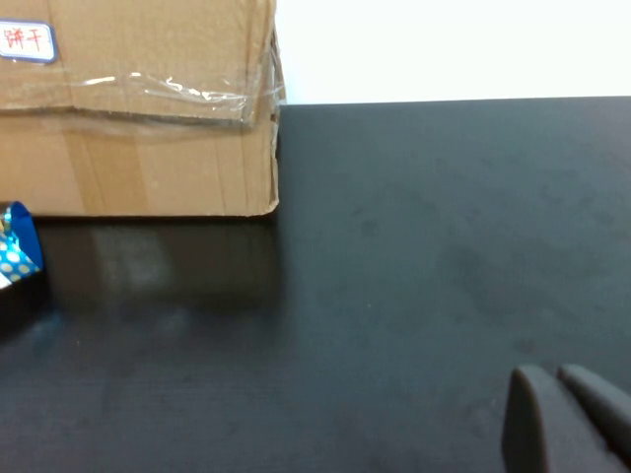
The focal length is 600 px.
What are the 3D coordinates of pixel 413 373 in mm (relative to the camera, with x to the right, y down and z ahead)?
(58, 73, 350)

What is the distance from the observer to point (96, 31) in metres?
0.352

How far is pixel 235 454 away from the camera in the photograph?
307 millimetres

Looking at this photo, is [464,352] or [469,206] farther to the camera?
[469,206]

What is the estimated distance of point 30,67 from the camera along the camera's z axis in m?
0.369

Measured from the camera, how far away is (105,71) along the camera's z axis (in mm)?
369

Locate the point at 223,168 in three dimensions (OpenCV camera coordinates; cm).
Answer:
(-6.6, -5.9, 43.5)

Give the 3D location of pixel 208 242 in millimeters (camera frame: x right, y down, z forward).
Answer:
(-77, -5, 439)

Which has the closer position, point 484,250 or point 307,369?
point 307,369

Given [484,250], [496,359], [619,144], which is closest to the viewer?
[496,359]

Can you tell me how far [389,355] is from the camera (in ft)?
1.184

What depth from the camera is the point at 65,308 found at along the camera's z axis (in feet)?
1.260

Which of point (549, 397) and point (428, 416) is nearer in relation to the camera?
point (549, 397)

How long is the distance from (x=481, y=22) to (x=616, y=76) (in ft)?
0.566

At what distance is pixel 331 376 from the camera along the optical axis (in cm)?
34.7

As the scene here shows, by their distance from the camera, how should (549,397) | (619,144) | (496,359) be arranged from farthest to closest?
1. (619,144)
2. (496,359)
3. (549,397)

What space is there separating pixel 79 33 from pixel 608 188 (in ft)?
1.386

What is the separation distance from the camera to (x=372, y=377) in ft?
1.140

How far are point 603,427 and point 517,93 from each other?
621 mm

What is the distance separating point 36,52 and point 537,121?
45.5 cm

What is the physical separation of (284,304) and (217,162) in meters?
0.117

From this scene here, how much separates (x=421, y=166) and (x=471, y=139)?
7.3cm

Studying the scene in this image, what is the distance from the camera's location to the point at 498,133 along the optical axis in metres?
0.578
